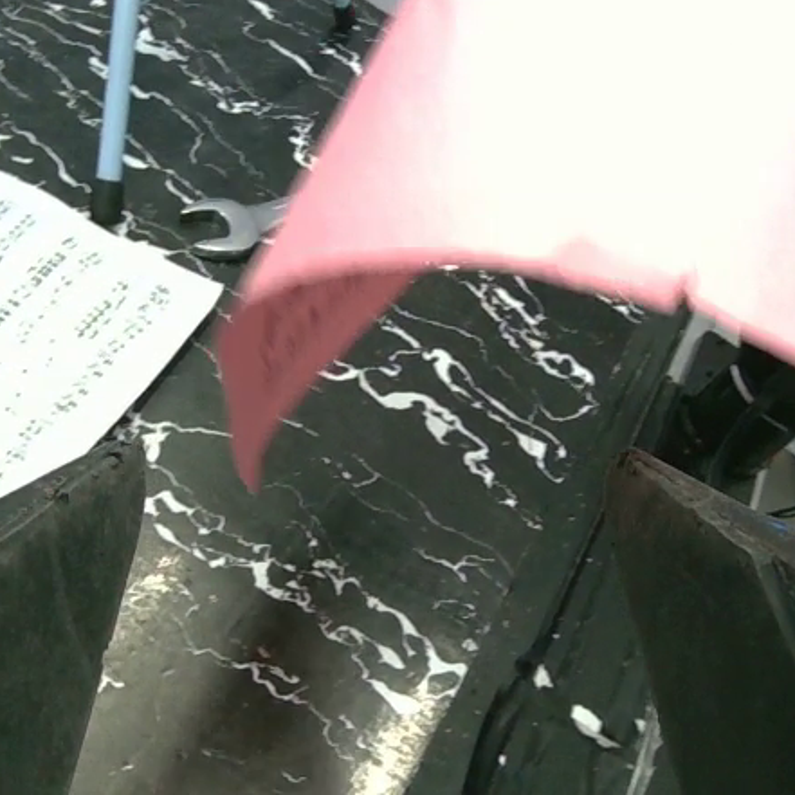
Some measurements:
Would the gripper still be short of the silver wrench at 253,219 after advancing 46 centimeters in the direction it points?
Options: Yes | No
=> No
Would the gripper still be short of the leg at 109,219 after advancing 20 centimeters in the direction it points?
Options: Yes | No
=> Yes
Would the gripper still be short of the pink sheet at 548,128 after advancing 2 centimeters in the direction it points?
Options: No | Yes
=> Yes
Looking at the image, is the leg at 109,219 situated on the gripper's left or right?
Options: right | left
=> left
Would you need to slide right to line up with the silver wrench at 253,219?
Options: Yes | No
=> No
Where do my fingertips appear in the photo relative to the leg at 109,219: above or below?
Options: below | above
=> below
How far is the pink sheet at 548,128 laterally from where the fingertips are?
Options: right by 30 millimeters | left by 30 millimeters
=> right by 30 millimeters
